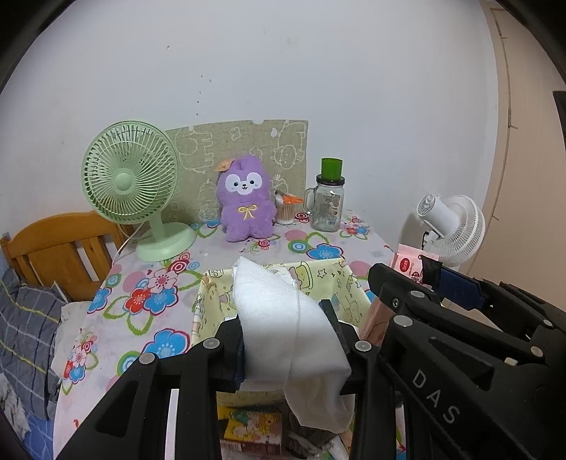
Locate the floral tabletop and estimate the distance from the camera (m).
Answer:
(117, 318), 0.300 m

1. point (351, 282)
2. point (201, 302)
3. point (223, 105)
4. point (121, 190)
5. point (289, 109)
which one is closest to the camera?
point (201, 302)

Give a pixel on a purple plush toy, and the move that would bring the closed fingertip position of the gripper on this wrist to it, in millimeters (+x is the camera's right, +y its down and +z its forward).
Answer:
(246, 202), offset (-92, -141, 372)

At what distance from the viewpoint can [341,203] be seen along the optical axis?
54.1 centimetres

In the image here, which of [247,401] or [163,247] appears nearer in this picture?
[247,401]

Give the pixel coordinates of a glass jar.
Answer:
(327, 205)

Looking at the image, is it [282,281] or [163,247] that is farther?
[163,247]

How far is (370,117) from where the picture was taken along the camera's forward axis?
55.6 cm

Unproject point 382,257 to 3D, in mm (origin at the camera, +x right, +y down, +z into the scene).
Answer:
(225, 24, 470)

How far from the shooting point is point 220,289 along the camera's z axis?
11.26 inches

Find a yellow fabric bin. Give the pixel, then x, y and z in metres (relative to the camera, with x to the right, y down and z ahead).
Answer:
[329, 283], at (0.065, 0.053, 0.312)

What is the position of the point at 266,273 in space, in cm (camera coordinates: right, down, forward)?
(-0.9, 1.3, 10.8)

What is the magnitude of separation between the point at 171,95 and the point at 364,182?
0.651 m

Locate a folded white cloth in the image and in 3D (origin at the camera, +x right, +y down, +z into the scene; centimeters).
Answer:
[283, 318], at (-0.1, 2.8, 8.2)

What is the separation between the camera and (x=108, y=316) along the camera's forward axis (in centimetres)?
30.0

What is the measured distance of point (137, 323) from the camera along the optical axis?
0.301 m

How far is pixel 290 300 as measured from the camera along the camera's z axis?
0.297ft

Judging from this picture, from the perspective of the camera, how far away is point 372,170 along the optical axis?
2.153 feet

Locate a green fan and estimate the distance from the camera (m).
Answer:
(131,177), 0.308 m

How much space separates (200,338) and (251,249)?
0.313 meters

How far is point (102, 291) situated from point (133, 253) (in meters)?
0.152

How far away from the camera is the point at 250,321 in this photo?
8.3cm

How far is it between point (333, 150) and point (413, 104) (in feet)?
1.226
